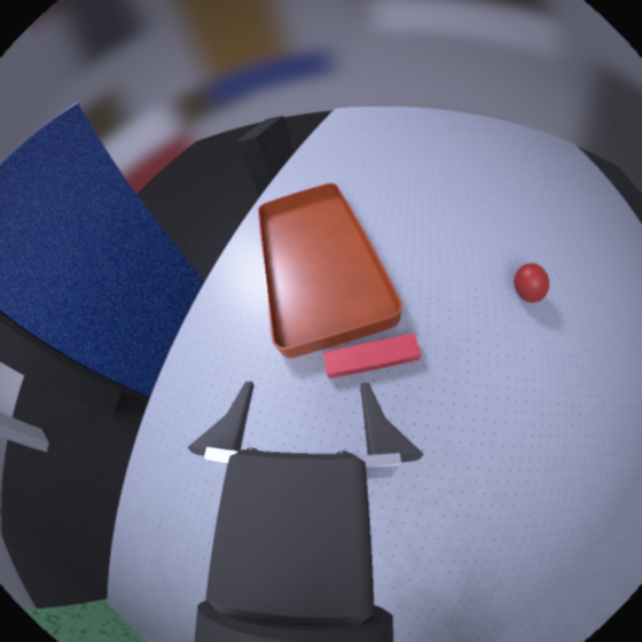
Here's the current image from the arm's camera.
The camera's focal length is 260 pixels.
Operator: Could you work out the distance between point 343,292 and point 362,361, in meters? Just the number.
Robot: 0.112
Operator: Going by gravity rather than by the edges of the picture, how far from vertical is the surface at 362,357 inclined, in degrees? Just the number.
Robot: 90
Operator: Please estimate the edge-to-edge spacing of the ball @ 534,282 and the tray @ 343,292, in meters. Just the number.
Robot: 0.174
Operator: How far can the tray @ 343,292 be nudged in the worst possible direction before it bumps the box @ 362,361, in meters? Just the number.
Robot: 0.010
